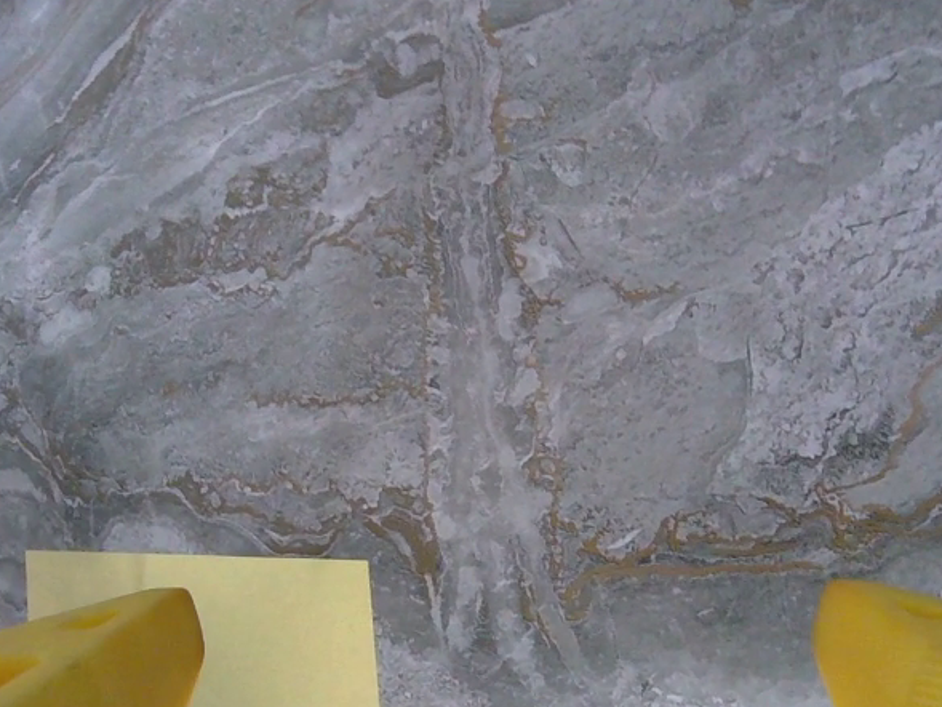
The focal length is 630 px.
Query: my fingertips and the yellow paper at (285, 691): how far apart? I need it in centimetres. No need to be exact.
Result: Approx. 16 cm.
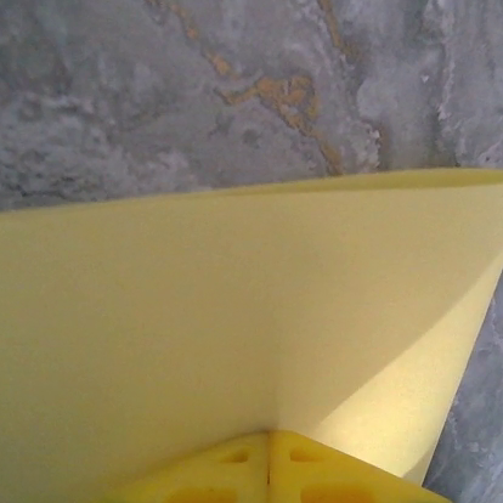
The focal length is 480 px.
Query: my fingertips and the paper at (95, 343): how far apart? I need it in centimetres. No need to be exact.
Result: Approx. 5 cm.
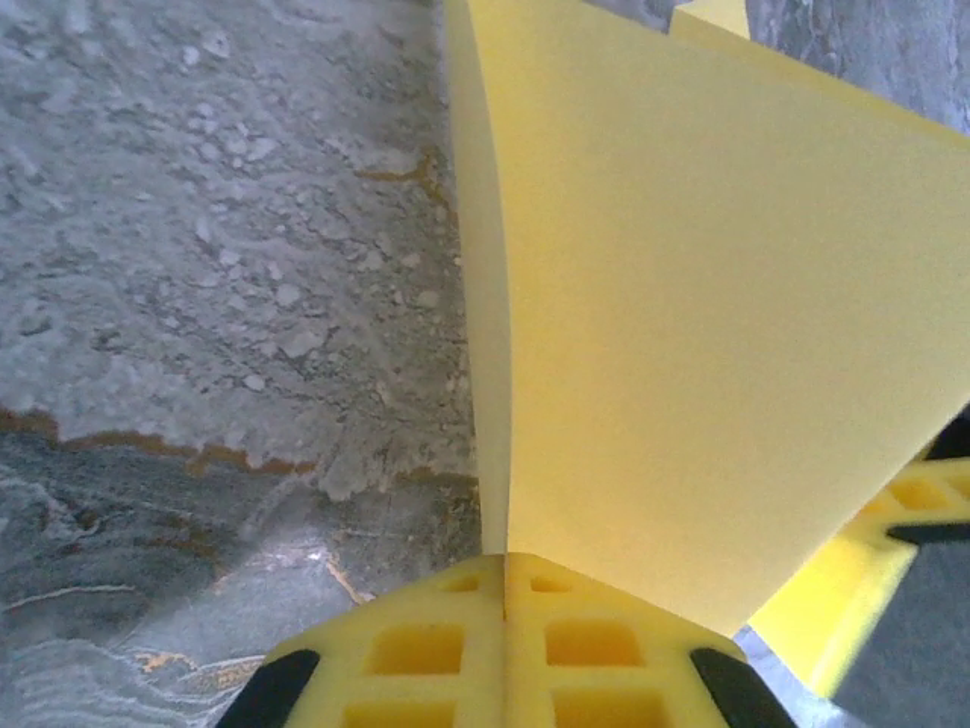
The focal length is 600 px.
Query: my fingertips and the yellow paper at (722, 246): how far apart? I need it in centimetres. No need to be exact.
Result: Approx. 8 cm.
